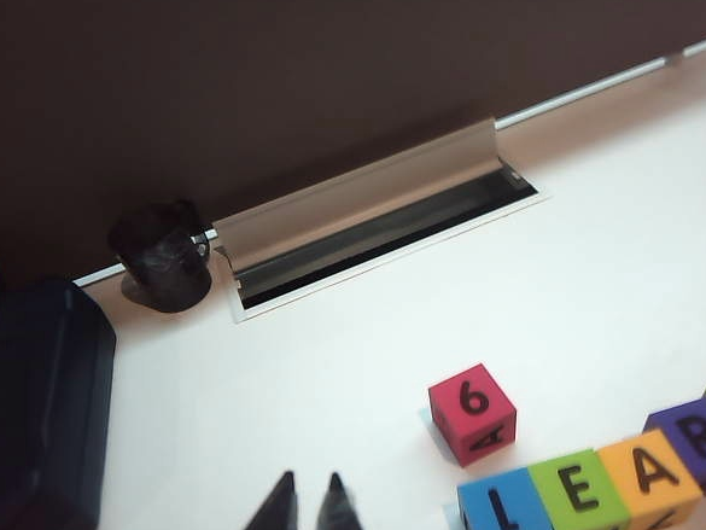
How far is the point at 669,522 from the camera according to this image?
37.3cm

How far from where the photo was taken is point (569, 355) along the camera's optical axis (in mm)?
497

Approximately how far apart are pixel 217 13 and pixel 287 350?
32.7cm

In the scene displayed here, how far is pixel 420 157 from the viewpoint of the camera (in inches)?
26.62

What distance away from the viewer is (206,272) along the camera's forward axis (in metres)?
0.645

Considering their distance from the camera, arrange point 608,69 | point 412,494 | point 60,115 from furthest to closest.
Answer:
point 608,69 → point 60,115 → point 412,494

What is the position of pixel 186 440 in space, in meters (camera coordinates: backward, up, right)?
(-0.510, -0.162, -0.154)

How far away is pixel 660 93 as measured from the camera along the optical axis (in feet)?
2.455

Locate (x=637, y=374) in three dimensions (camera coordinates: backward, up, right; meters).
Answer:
(-0.472, -0.095, 0.247)

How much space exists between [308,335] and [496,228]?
0.813 feet

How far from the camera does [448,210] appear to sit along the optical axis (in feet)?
2.184

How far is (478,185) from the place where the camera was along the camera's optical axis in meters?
0.688

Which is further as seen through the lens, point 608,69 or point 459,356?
point 608,69

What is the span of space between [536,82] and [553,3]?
0.098 metres

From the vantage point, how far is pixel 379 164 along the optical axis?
66.5 cm

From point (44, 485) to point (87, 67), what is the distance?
353mm

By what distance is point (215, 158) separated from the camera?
61.4cm

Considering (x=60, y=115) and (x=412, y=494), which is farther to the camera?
(x=60, y=115)

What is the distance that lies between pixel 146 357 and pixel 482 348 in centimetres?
35.1

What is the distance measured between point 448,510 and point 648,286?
0.296 meters

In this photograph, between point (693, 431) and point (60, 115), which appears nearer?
point (693, 431)

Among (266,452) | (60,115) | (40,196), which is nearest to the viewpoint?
(266,452)

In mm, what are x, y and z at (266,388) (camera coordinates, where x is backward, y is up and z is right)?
(-535, -120, -85)
